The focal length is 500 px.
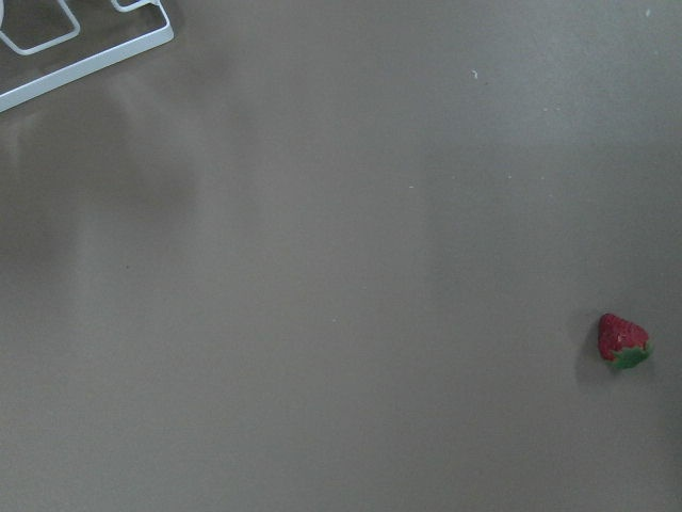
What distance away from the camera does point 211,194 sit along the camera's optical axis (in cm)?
34.0

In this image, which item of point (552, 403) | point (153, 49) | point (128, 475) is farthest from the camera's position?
point (153, 49)

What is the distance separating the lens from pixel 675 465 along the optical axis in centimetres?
33.4

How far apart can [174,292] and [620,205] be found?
1.071 feet

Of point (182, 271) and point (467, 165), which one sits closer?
point (182, 271)

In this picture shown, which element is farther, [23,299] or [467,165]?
[467,165]

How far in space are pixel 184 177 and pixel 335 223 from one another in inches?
4.25

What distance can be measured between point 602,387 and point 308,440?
20.4 centimetres

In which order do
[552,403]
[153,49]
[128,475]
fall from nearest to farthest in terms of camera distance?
[128,475]
[552,403]
[153,49]

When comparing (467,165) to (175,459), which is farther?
(467,165)

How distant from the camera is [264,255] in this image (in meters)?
0.335

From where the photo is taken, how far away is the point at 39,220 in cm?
32.5

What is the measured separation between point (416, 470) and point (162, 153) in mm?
271

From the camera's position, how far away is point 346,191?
350mm

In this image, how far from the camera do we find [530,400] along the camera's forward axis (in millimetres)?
334

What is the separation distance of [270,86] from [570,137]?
0.750 feet

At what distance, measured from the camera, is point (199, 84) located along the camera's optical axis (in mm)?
355

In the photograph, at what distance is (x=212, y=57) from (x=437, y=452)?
316mm

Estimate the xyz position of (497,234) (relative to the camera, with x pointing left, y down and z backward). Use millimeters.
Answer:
(-111, -18, -355)

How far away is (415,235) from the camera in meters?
0.349

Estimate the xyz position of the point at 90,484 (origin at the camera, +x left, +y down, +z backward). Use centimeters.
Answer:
(15.2, 13.6, -29.8)

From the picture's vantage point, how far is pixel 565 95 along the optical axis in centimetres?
38.3

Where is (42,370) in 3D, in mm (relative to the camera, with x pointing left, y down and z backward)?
(186, 70, -308)
